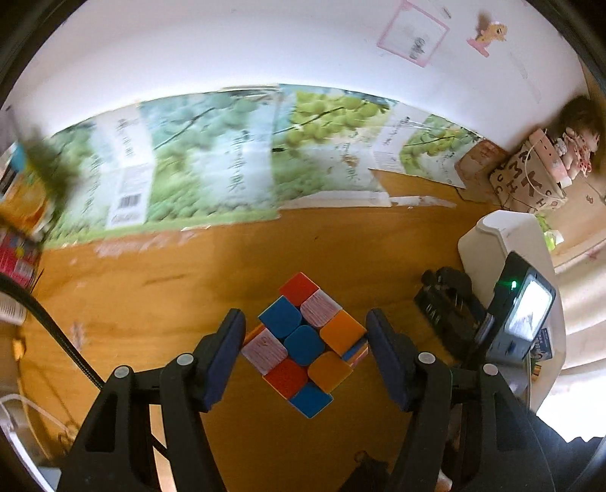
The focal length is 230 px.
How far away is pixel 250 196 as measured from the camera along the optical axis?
0.257m

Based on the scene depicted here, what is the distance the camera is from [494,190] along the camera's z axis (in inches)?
16.39

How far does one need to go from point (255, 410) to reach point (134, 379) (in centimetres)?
15.2

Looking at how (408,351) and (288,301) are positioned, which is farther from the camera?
(288,301)

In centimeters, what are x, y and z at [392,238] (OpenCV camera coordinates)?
(11.3, -1.9, 28.1)

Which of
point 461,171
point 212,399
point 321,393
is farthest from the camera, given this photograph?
point 461,171

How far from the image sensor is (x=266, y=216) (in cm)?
25.2

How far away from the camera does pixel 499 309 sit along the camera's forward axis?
0.438 ft

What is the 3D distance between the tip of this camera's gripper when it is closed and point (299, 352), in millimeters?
25

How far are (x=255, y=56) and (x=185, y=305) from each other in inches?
9.91

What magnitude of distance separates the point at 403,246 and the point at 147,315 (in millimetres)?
306

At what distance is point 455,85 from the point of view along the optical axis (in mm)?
204

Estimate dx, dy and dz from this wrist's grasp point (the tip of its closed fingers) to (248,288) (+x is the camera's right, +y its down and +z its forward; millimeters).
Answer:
(-53, 0, 89)

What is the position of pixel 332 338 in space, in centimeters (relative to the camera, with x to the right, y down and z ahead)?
(1.5, 4.4, 11.3)

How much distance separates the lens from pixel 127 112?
6.49 inches

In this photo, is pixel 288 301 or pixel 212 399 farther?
pixel 288 301

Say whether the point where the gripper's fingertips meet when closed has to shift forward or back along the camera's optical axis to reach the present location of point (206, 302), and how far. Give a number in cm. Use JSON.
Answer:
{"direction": "forward", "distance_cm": 7.5}

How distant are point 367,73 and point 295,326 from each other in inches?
10.43

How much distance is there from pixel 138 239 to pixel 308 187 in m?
0.210

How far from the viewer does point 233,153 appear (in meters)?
0.274

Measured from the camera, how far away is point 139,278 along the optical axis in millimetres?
196

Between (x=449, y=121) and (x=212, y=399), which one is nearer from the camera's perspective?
(x=212, y=399)

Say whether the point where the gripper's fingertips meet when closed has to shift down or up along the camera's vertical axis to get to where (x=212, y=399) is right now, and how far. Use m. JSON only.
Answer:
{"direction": "down", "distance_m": 0.018}

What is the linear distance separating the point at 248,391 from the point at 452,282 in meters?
0.266

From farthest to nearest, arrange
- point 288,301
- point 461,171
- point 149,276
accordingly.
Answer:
point 461,171
point 149,276
point 288,301

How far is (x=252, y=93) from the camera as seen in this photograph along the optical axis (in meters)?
0.202

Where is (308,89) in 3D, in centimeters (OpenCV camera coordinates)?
(0.6, -18.1, 21.2)
